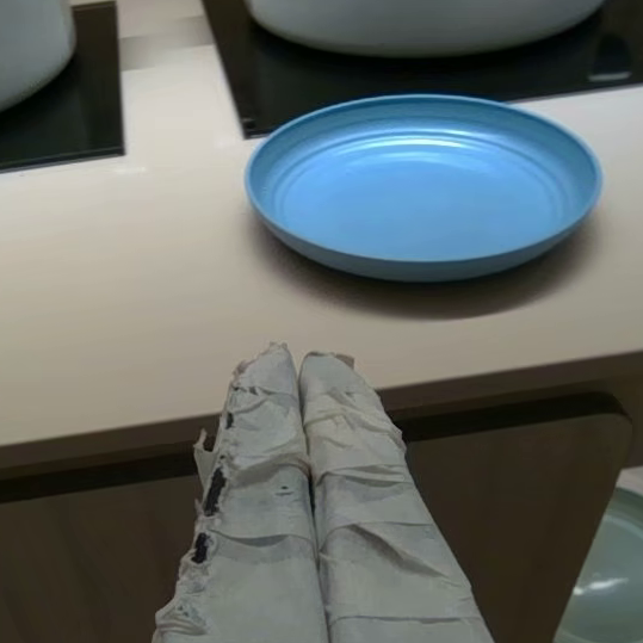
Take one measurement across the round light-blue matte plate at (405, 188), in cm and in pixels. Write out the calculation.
True span ≈ 19.2 cm
Endpoints: (247, 188), (600, 188)
Span in the image = 600 − 247 = 353 px
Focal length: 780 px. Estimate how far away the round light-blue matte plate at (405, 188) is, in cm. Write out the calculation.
Distance from the camera = focal length × true span / span in the image = 780 × 19.2 / 353 = 42.4 cm
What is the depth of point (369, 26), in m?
0.592
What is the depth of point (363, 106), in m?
0.509
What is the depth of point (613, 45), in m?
0.611
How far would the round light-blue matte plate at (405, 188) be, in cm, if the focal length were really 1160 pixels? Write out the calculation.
Distance from the camera = focal length × true span / span in the image = 1160 × 19.2 / 353 = 63.1 cm
